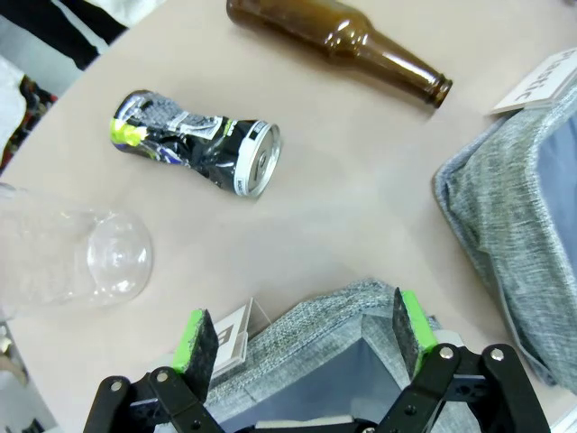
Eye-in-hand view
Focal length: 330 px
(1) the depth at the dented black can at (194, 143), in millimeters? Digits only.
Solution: 216
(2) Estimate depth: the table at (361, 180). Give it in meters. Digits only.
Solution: 0.243
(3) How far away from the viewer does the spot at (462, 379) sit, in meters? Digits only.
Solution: 0.081
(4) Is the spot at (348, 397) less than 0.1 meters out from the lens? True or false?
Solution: False
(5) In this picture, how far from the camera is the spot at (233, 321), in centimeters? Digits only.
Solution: 22.6
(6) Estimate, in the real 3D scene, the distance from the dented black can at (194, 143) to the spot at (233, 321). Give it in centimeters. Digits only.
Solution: 12.8
